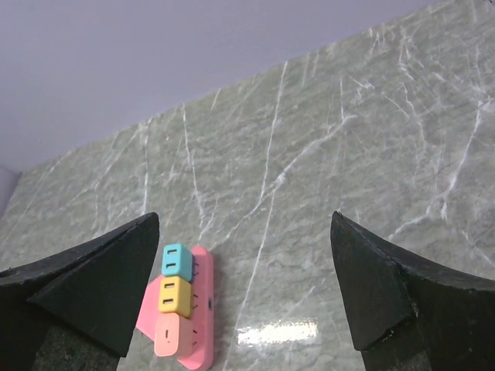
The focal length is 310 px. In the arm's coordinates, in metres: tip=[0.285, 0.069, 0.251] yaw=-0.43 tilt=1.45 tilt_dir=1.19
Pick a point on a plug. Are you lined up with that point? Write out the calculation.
Plug: at (174, 328)
Going straight down, the gripper lands at: (342, 308)
Error right in the picture: about -0.169 m
Error up in the picture: about -0.022 m
Picture right, in the arm's axes = (cos(yaw), sin(yaw)) = (cos(-0.43), sin(-0.43)) = (0.909, -0.417)
Picture up, in the arm's axes = (-sin(yaw), cos(yaw)) = (0.417, 0.909)
Move = error right * picture right + error up * picture up = -0.169 * (0.909, -0.417) + (-0.022) * (0.417, 0.909) = (-0.163, 0.050) m
Target = tip + move = (0.285, 0.069) + (-0.163, 0.050) = (0.122, 0.119) m
Length of the move = sqrt((-0.163)^2 + 0.050^2) = 0.170 m
Lined up (within 0.02 m)? 0.170 >= 0.02, so no
